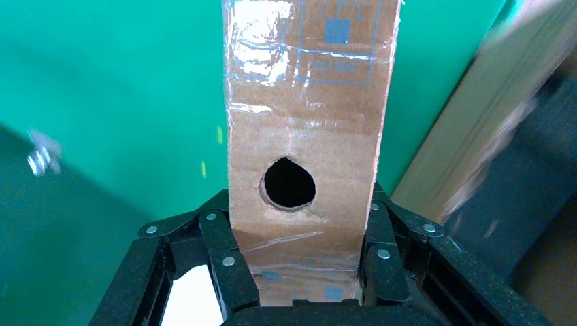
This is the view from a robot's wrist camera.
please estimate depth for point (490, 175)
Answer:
About 41.7 centimetres
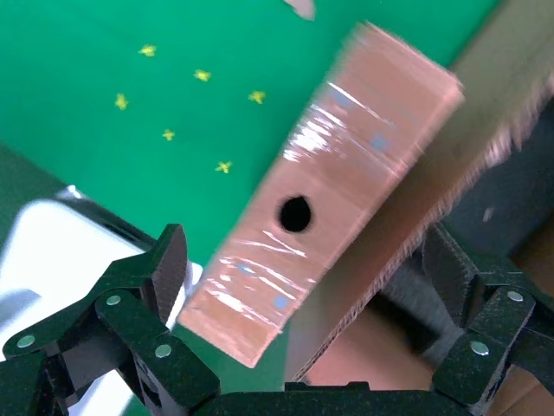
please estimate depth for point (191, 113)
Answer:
About 42.6 centimetres
